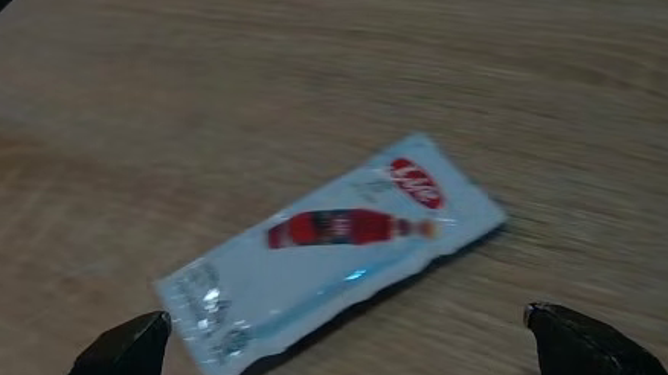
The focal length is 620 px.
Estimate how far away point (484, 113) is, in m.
0.174
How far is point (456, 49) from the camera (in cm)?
19.3
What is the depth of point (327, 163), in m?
0.171
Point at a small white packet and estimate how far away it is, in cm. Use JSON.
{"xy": [406, 209], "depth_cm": 15.2}
